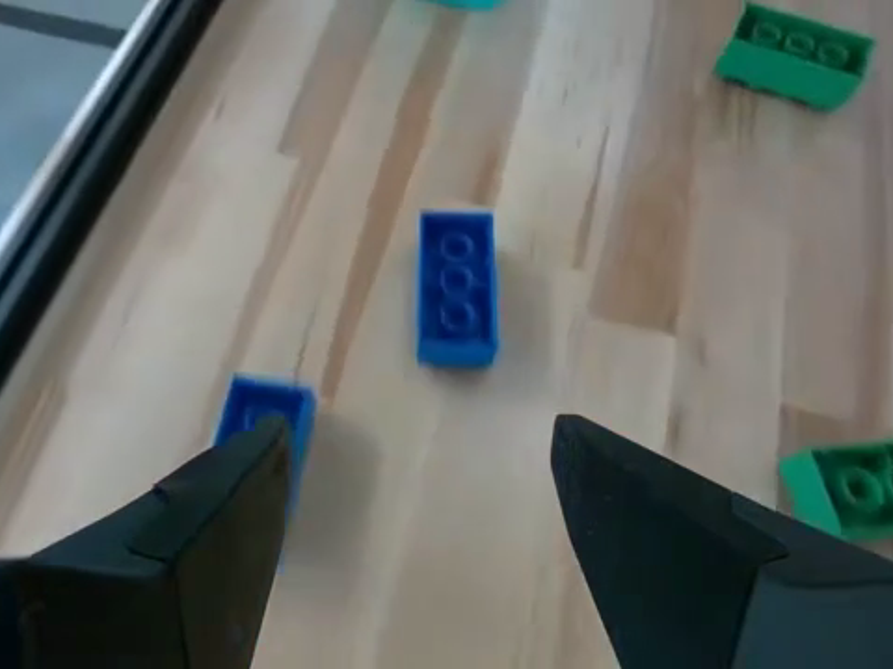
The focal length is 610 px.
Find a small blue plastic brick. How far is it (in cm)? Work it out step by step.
Pixel: (458, 272)
Edge pixels: (457, 212), (457, 367)
Size in pixels = 367 − 212 = 155 px
Real size ≈ 6.8 cm
Distance = focal length × real size / size in pixels = 610 × 6.8 / 155 = 26.8 cm
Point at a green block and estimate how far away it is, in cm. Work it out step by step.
Pixel: (797, 58)
Edge pixels: (733, 38), (864, 79)
Size in pixels = √((864 − 733)² + (79 − 38)²) = 137 px
Real size ≈ 6.3 cm
Distance = focal length × real size / size in pixels = 610 × 6.3 / 137 = 28.1 cm
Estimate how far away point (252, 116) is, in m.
0.321
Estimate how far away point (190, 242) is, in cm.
29.0
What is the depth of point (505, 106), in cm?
31.8
